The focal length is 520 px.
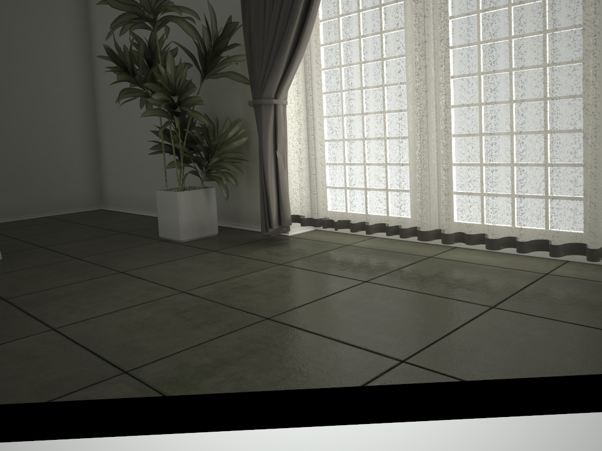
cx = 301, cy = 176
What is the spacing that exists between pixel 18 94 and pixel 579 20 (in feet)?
16.3

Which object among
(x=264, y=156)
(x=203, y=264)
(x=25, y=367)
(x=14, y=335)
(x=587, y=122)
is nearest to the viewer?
(x=25, y=367)

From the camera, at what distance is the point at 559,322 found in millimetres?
1821

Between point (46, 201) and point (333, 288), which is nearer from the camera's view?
point (333, 288)

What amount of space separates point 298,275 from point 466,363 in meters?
1.18

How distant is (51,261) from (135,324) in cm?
149

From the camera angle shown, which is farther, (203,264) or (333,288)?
(203,264)

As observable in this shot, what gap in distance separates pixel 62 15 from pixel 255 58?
3155 mm

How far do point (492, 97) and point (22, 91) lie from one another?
463cm

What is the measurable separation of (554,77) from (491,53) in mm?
316

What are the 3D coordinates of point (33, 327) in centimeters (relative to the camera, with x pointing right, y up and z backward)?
(-105, -59, -203)

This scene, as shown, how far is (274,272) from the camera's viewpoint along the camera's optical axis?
2.68 m

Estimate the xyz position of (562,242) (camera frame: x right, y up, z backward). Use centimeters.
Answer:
(118, -30, -234)

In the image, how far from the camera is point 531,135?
2.41m

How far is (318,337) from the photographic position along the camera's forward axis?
1787mm

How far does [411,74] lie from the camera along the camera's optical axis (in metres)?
2.86

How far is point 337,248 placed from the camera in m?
3.18

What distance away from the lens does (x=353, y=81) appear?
3.08 m

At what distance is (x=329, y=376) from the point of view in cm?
150

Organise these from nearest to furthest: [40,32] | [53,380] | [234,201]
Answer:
[53,380], [234,201], [40,32]

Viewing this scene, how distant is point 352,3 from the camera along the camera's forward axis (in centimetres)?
305

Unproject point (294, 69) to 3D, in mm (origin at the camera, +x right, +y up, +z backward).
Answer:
(-39, 670, -3251)

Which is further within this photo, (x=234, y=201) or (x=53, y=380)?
(x=234, y=201)
